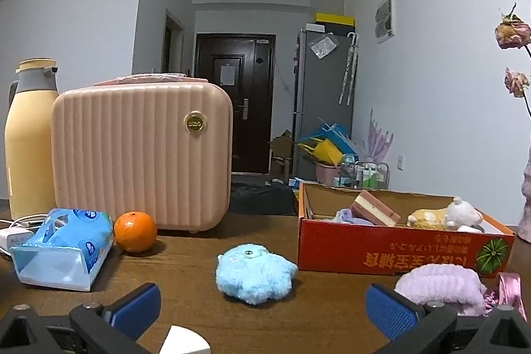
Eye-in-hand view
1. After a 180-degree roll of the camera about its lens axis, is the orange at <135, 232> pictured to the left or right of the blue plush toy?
right
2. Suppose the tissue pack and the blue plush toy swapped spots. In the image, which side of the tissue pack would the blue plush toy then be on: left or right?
left
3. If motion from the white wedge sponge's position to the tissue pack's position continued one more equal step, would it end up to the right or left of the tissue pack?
left
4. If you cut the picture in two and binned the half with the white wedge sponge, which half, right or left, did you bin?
left
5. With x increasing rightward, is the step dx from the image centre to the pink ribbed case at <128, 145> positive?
no
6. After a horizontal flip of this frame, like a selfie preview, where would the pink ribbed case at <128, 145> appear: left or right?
right
